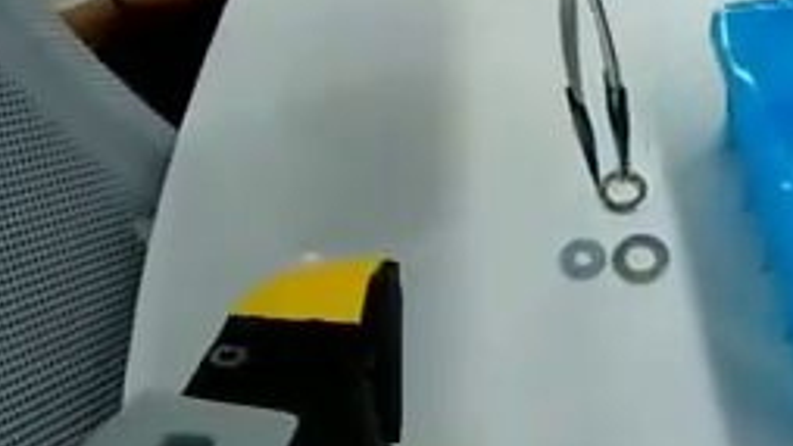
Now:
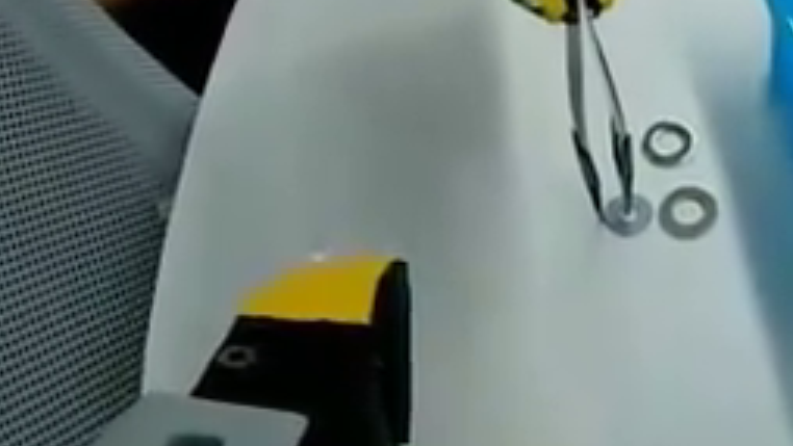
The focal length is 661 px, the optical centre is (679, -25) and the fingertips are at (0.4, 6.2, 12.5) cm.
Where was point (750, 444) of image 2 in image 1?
out of view
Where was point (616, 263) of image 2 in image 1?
[572, 304]
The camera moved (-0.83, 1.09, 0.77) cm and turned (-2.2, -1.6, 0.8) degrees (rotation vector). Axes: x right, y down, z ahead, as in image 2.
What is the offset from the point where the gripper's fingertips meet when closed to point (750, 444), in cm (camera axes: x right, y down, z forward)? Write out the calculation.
In image 1: out of view, so can't triangulate
Depth ≈ 14.6 cm
Right of the camera ≈ 1.9 cm
Down from the camera ≈ 12.8 cm
From the fingertips = (right, down, depth) − fingertips = (1.9, 12.8, 14.6) − (0.4, 6.2, 12.5) = (1.5, 6.6, 2.1) cm
Would closing now pinch that exact spot? no
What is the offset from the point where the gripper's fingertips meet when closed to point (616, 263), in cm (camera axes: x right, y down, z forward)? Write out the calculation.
In image 1: (572, 304)
Lens distortion: too large to triangulate
Depth ≈ 19.5 cm
Right of the camera ≈ -2.0 cm
Down from the camera ≈ 9.1 cm
From the fingertips = (right, down, depth) − fingertips = (-2.0, 9.1, 19.5) − (0.4, 6.2, 12.5) = (-2.4, 2.9, 7.0) cm
Would closing now pinch that exact spot? no
